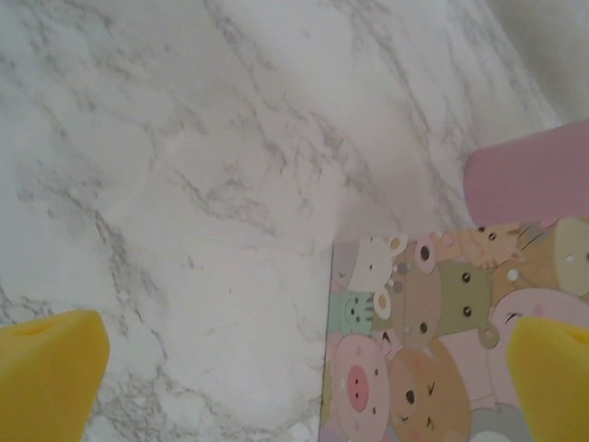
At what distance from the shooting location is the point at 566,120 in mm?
588

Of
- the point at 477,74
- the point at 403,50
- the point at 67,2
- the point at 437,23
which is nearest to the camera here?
the point at 67,2

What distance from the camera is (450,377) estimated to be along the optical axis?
20.8 centimetres

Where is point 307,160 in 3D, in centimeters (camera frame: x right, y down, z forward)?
(1.1, -4.7, 31.1)

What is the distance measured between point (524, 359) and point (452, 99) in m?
0.397

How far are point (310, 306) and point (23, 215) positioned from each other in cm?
18.9

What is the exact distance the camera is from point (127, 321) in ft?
0.750

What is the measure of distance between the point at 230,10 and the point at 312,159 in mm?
125

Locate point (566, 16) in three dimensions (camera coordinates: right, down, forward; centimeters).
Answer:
(34.6, -26.0, 48.8)

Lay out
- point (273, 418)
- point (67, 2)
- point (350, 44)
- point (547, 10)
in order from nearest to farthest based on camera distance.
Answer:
1. point (67, 2)
2. point (273, 418)
3. point (350, 44)
4. point (547, 10)

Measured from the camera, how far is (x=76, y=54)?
228mm

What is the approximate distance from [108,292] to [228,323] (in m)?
0.076

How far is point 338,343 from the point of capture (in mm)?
287

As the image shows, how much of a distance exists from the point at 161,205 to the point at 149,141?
41 mm

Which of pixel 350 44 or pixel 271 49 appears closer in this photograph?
pixel 271 49

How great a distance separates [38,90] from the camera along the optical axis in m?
0.216

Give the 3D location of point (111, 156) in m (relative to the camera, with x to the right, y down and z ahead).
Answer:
(-0.107, -0.038, 0.233)

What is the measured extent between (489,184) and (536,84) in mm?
256

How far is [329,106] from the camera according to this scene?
1.079 feet

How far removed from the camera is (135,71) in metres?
0.246

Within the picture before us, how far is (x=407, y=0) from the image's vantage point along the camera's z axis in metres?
0.404

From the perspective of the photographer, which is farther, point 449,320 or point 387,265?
point 387,265

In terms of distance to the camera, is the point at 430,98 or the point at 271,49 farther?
the point at 430,98
